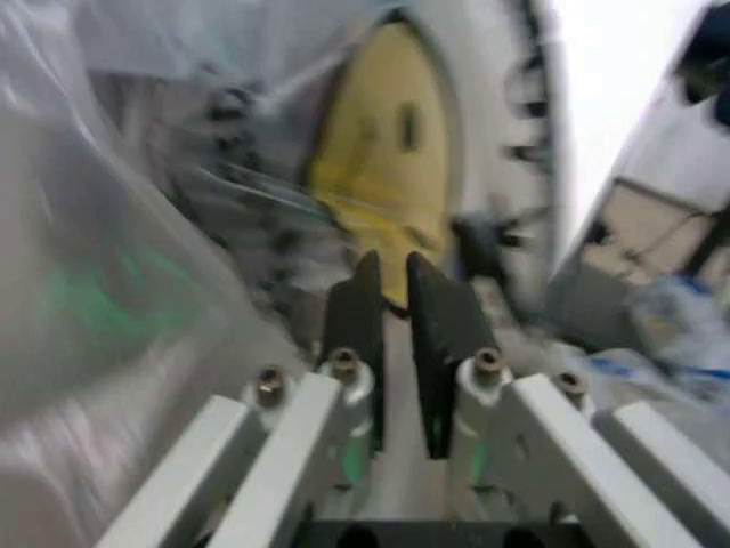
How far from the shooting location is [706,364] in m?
0.921

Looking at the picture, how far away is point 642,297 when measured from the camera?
1121 millimetres

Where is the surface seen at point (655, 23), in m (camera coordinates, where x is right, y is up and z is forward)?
(0.407, 0.270, 0.517)

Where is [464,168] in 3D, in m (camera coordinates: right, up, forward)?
(0.050, 0.041, 0.185)

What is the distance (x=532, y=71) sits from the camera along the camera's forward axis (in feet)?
0.508

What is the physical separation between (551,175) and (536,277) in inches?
1.42

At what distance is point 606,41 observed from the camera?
0.507m

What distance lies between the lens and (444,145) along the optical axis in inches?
7.12

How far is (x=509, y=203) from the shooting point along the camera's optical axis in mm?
180

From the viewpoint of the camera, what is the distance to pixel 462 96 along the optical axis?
0.562ft

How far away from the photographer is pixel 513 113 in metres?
0.165

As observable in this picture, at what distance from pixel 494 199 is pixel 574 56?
1.421 ft

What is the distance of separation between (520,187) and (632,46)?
511 millimetres

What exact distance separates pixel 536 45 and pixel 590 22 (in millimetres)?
446

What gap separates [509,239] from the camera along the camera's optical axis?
0.604 ft

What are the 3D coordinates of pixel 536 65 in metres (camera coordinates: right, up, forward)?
(0.071, 0.067, 0.153)

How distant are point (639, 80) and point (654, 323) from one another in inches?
28.87
